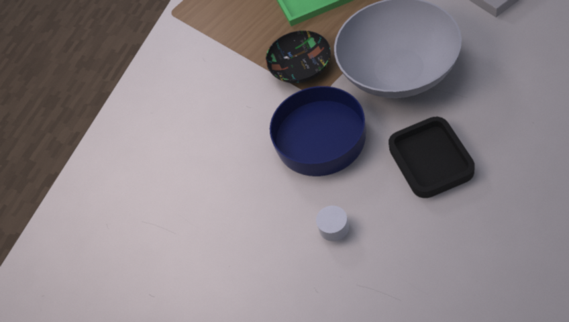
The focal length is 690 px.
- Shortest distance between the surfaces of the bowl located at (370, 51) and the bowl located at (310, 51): 2.3cm
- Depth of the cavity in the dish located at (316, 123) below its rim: 3.1cm
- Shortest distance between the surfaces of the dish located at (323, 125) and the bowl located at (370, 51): 1.4cm
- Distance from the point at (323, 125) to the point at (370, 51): 15.4cm
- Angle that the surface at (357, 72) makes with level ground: 39°
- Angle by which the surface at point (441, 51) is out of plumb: 48°
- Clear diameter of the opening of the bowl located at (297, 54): 10.2cm
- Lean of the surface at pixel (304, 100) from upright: 5°
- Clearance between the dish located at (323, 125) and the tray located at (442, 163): 3.5cm
